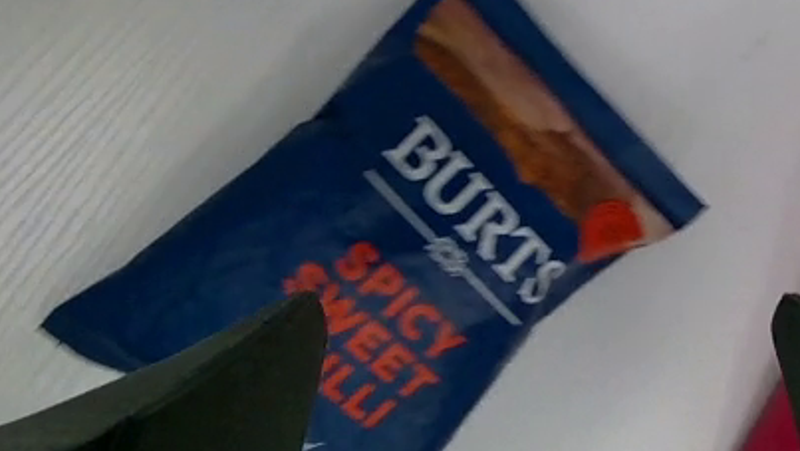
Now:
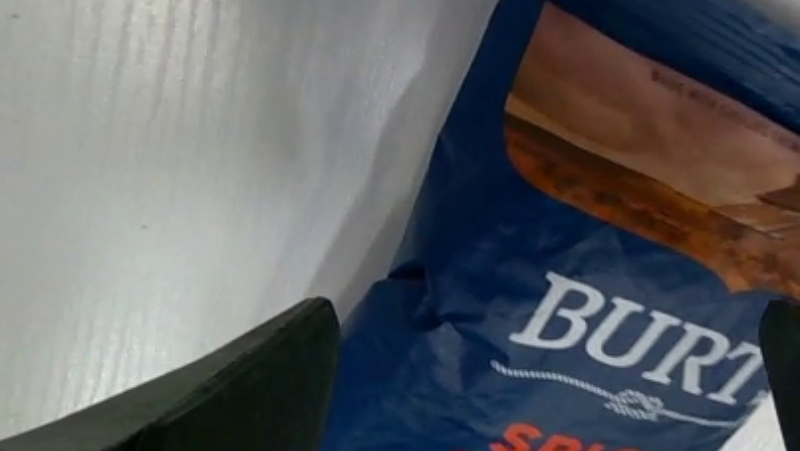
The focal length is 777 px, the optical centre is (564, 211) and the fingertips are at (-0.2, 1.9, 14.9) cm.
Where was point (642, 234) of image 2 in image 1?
[476, 116]
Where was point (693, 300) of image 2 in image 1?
[499, 176]
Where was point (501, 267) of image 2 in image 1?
[392, 102]
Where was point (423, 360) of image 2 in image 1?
[316, 147]
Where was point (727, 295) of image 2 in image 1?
[519, 182]
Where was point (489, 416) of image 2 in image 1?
[348, 220]
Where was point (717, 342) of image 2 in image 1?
[509, 217]
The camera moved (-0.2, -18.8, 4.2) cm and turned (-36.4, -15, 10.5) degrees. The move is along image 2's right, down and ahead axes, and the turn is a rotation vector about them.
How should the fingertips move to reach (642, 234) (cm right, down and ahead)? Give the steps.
Match in image 1: (476, 116)
Lens distortion: small
Without the rotation = (476, 116) rotated by (36.4, 15, -10.5) degrees = (613, -518)
Disparity in y = -518 − 234 = -752 px
Pixels from centre = -518 − 211 = -729 px
Depth = (focal length × move down − pixels from centre × move ahead) ÷ disparity = (777 × (-18.8) − (-729) × 4.2) ÷ (-752) = (-14607.6 − (-3061.8)) ÷ (-752) = -11545.8 ÷ (-752) = 15.4 cm
Right of the camera = (x − centre x) × depth ÷ focal length = (642 − 564) × 15.4 ÷ 777 = 1.5 cm
Down from the camera = (y − centre y) × depth ÷ focal length = (234 − 211) × 15.4 ÷ 777 = 0.5 cm
From the fingertips = (right, down, depth) − fingertips = (1.5, 0.5, 15.4) − (-0.2, 1.9, 14.9) = (1.7, -1.4, 0.5) cm
Between the fingers? maybe
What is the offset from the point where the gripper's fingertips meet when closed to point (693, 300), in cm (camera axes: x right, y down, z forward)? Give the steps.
Match in image 1: (499, 176)
Lens distortion: small
Without the rotation = (499, 176) rotated by (36.4, 15, -10.5) degrees = (658, -426)
Disparity in y = -426 − 300 = -726 px
Pixels from centre = -426 − 211 = -637 px
Depth = (focal length × move down − pixels from centre × move ahead) ÷ disparity = (777 × (-18.8) − (-637) × 4.2) ÷ (-726) = (-14607.6 − (-2675.4)) ÷ (-726) = -11932.2 ÷ (-726) = 16.4 cm
Right of the camera = (x − centre x) × depth ÷ focal length = (693 − 564) × 16.4 ÷ 777 = 2.7 cm
Down from the camera = (y − centre y) × depth ÷ focal length = (300 − 211) × 16.4 ÷ 777 = 1.9 cm
From the fingertips = (right, down, depth) − fingertips = (2.7, 1.9, 16.4) − (-0.2, 1.9, 14.9) = (2.9, 0.0, 1.5) cm
Between the fingers? maybe
